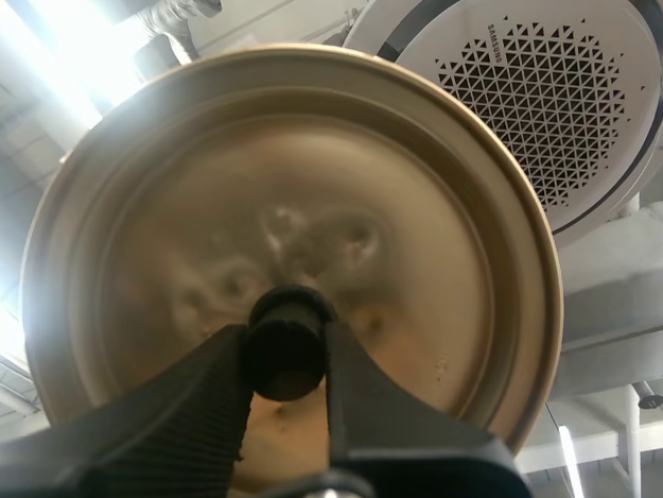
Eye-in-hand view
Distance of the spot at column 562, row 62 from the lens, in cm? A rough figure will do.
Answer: 127 centimeters
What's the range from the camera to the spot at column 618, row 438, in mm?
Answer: 3075 millimeters
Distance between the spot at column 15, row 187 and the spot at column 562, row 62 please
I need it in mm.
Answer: 3329 millimeters
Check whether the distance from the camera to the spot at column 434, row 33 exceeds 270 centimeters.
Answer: no
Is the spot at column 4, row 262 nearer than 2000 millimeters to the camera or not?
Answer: no
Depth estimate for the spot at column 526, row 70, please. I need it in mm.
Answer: 1279 millimeters
